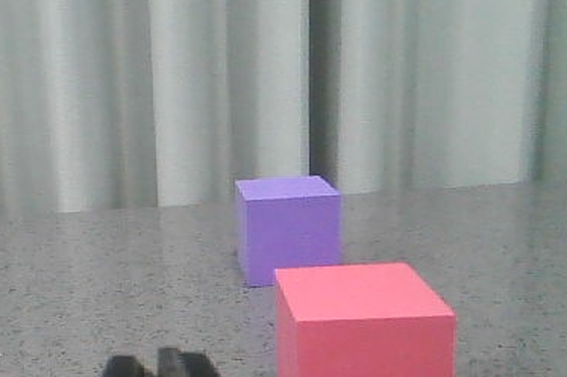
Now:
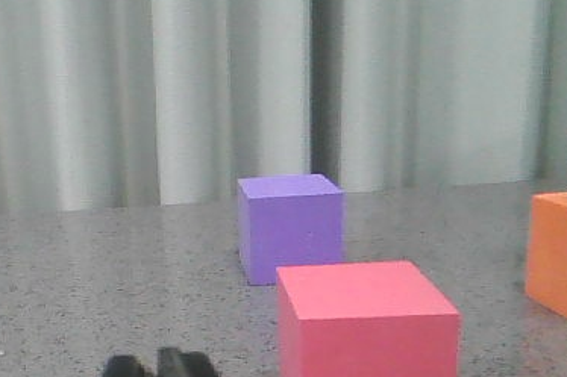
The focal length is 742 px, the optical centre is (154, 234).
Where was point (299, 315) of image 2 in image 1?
[296, 317]
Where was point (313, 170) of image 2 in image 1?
[310, 172]
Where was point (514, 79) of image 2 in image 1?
[511, 81]
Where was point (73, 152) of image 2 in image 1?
[71, 153]
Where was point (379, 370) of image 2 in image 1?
[376, 371]
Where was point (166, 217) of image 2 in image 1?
[164, 218]
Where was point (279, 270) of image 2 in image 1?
[277, 271]
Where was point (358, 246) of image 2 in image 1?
[356, 247]
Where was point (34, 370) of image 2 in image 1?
[32, 371]
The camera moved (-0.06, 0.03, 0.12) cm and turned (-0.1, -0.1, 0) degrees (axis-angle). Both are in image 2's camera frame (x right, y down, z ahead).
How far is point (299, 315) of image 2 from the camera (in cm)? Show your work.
Match in image 1: (296, 317)
Lens distortion: small
Corrected for the turn = (296, 317) rotated by (0.1, 0.1, 0) degrees = (297, 316)
Disparity in x = 297 - 299 = -2 px, too small to triangulate
Depth by eye ~ 28.4 cm
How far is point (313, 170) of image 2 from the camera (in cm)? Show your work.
Match in image 1: (310, 172)
Lens distortion: small
Corrected for the turn = (310, 172) rotated by (0.1, 0.1, 0) degrees = (311, 171)
Disparity in x = 311 - 313 = -2 px, too small to triangulate
Depth by eye ~ 74.2 cm
